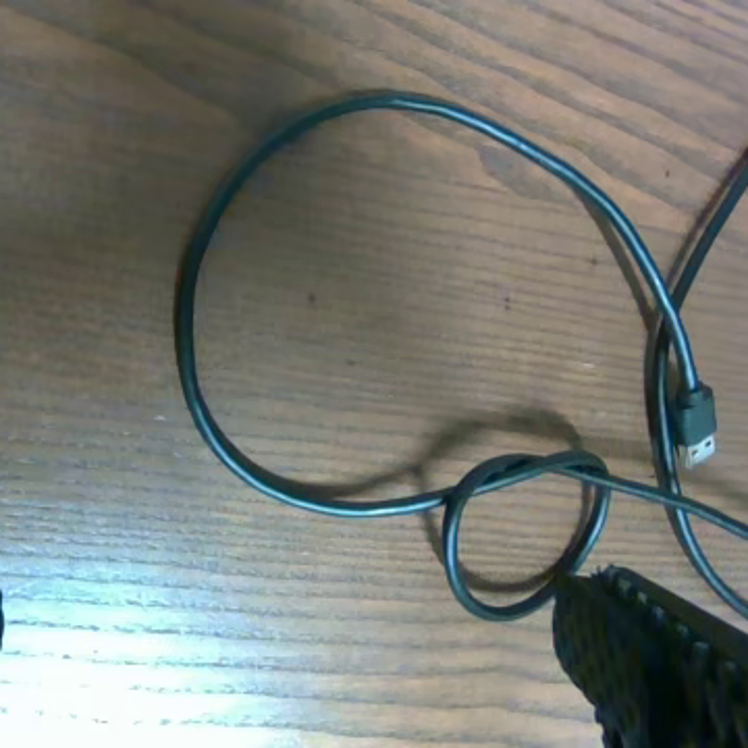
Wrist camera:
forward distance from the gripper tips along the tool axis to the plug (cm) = 13
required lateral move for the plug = right
